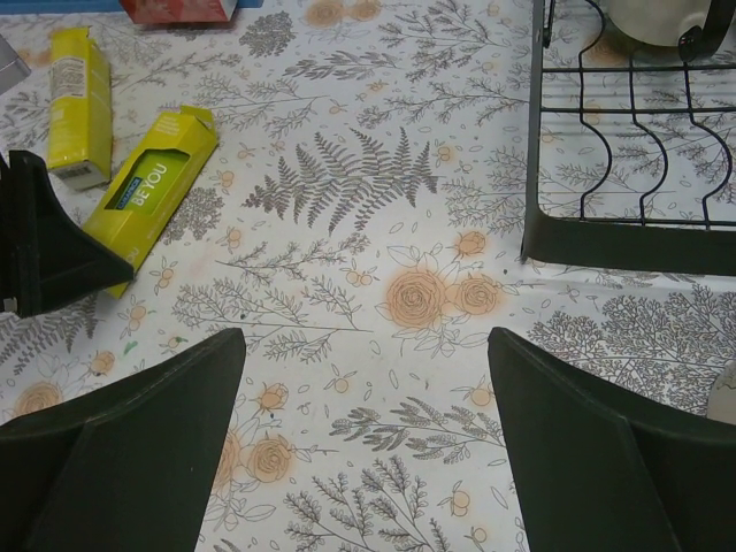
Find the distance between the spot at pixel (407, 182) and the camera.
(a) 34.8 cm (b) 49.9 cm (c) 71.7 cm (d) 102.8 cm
(a)
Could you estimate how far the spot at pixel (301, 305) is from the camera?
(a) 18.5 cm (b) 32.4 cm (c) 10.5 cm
(b)
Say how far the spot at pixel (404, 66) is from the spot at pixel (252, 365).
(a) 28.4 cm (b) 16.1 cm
(a)
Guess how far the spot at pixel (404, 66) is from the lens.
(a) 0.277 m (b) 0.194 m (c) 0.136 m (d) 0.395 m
(d)
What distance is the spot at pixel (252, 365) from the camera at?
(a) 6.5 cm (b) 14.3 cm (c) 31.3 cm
(c)
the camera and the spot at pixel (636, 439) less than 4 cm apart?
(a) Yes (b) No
(b)
